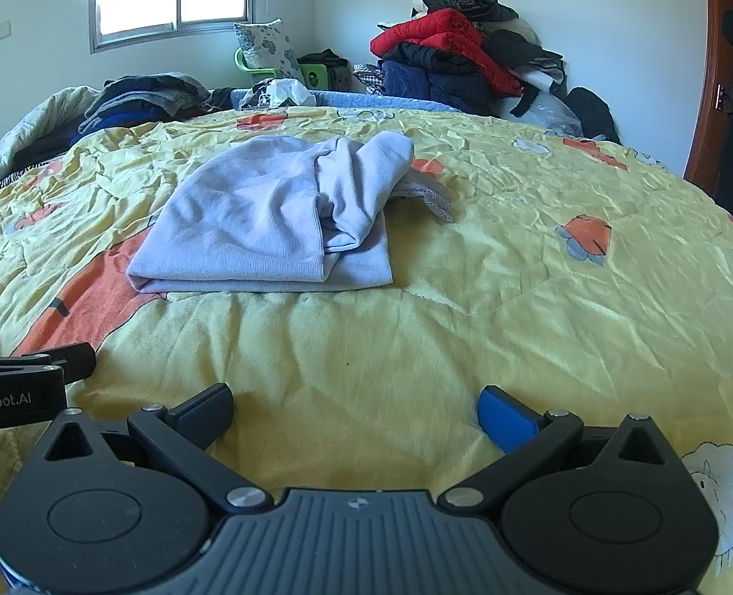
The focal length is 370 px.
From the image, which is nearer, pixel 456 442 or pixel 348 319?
pixel 456 442

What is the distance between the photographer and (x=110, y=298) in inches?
7.53

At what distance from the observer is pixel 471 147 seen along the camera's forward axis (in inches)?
18.15

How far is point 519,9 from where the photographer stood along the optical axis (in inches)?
55.87

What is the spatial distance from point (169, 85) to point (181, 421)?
79.0 cm

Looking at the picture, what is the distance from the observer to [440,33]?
1.204 m

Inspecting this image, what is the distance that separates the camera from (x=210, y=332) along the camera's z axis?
172mm

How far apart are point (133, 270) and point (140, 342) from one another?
4.8 cm

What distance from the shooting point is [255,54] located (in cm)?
169.9

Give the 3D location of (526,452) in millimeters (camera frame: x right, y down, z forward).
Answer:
(35, 33, 70)

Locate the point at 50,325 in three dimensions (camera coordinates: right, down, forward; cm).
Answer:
(-19.4, 1.7, 16.6)

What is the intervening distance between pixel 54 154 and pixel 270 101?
0.576 m

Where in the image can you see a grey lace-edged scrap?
[428, 195]

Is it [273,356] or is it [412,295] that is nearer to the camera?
[273,356]

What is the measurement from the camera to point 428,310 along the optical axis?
18.7 centimetres

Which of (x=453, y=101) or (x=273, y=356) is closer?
(x=273, y=356)

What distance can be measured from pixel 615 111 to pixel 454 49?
95.5 centimetres

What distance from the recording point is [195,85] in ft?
2.243
